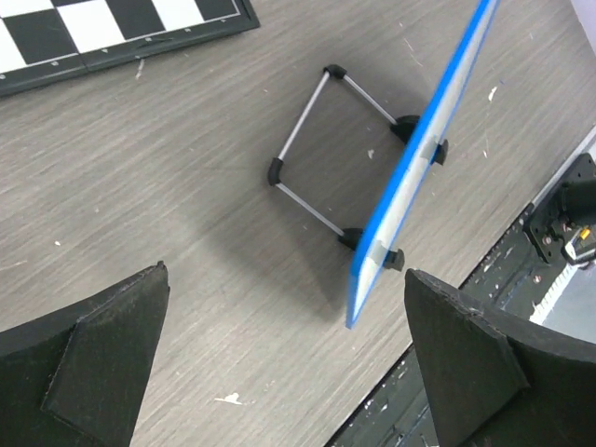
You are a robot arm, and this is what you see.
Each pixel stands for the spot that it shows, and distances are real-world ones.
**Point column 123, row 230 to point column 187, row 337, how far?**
The segment joining point column 123, row 230 and point column 187, row 337 has a length of 10.2 centimeters.

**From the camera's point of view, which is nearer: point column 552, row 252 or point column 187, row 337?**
Of point column 552, row 252 and point column 187, row 337, the shallower in depth is point column 187, row 337.

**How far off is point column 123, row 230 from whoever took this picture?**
Measured from the camera, point column 123, row 230 is 31.8 centimeters away.

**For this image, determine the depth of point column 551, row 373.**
The distance from the camera to point column 551, row 373 is 6.5 centimeters.

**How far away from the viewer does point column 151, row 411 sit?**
From the lens, point column 151, row 411 is about 31.3 centimeters away.

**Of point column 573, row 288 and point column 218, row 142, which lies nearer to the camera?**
In the comparison between point column 573, row 288 and point column 218, row 142, the closer to the camera is point column 218, row 142.

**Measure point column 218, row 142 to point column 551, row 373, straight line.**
The vector from point column 218, row 142 to point column 551, row 373 has a length of 33.2 centimeters.

